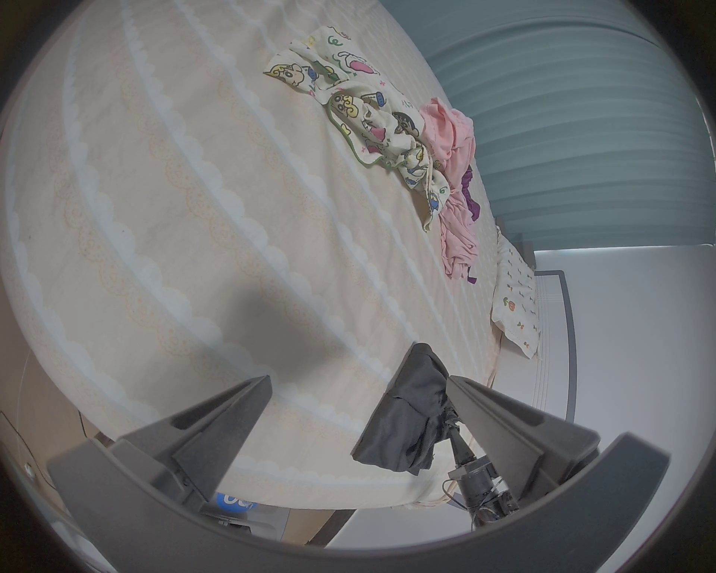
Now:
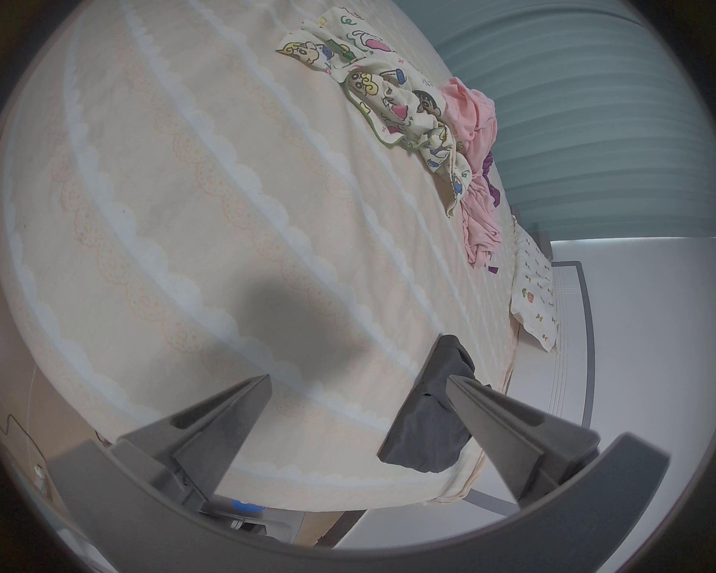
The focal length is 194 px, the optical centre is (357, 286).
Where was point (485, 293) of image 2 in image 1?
[463, 302]
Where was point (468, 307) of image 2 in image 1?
[444, 316]
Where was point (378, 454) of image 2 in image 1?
[352, 454]
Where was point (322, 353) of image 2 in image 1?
[297, 358]
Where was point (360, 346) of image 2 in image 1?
[333, 352]
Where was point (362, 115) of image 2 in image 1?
[342, 136]
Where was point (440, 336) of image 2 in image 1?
[413, 344]
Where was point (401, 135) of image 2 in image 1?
[379, 155]
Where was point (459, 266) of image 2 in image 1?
[435, 277]
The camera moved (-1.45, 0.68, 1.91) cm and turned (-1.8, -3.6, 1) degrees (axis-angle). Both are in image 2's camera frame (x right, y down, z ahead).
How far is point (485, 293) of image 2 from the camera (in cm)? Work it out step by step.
Same point in image 1: (463, 302)
Lens distortion: too large to triangulate
Depth ≈ 44.9 cm
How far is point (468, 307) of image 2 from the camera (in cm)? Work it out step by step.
Same point in image 1: (444, 316)
Lens distortion: too large to triangulate
Depth ≈ 35.5 cm
